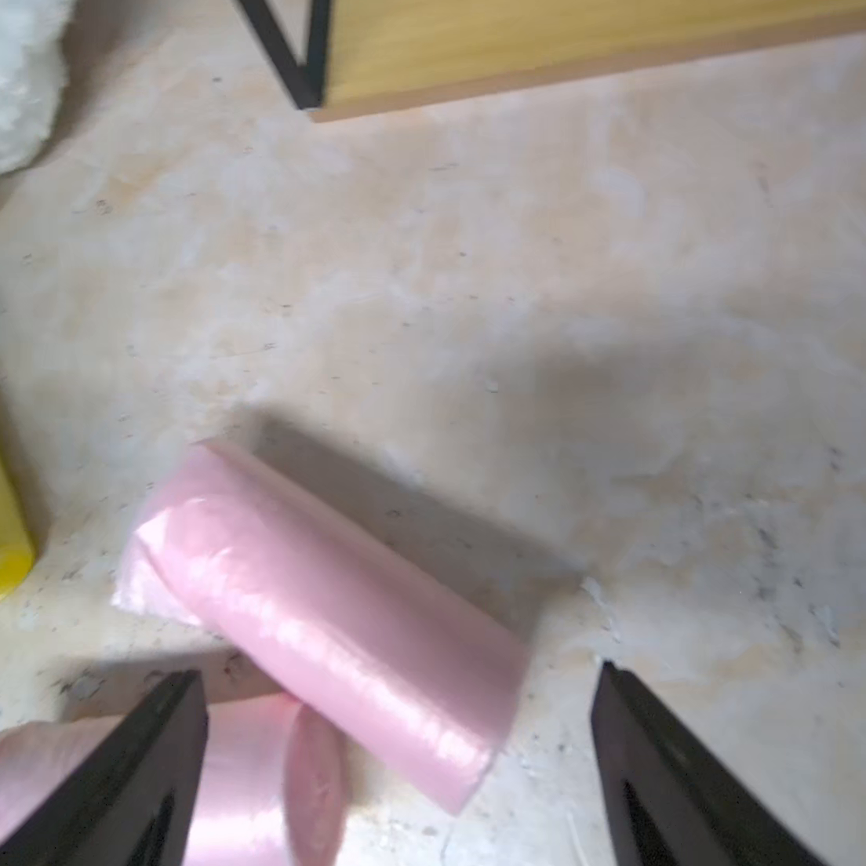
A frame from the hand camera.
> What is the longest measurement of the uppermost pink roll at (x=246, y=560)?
0.130 meters
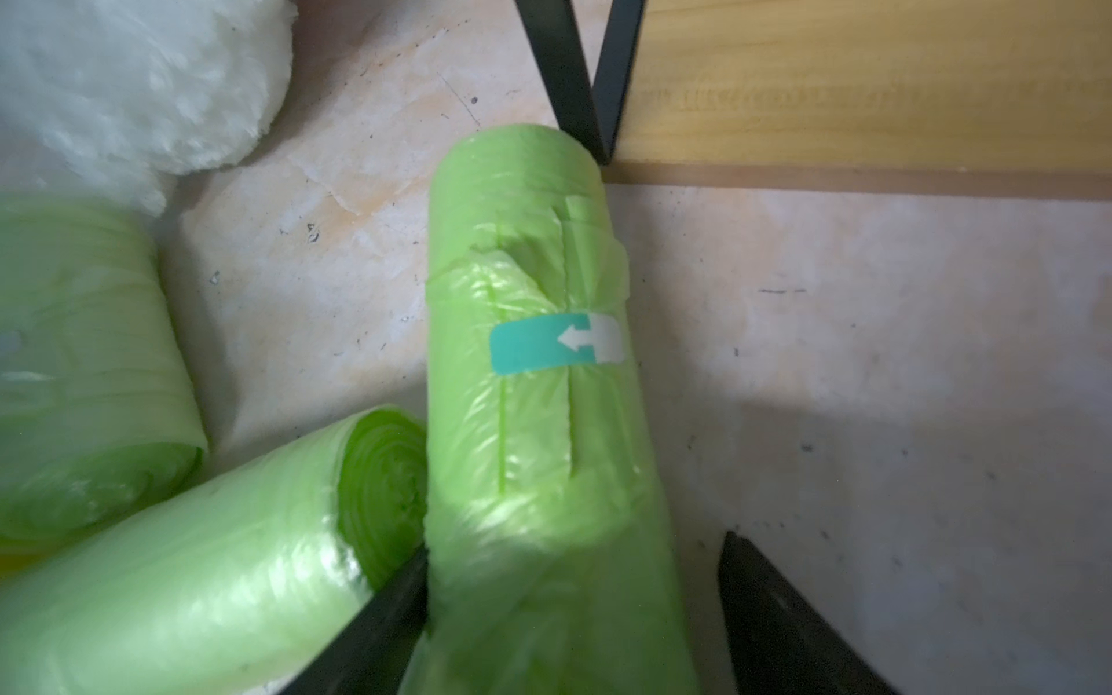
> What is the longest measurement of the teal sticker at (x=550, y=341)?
0.028 meters
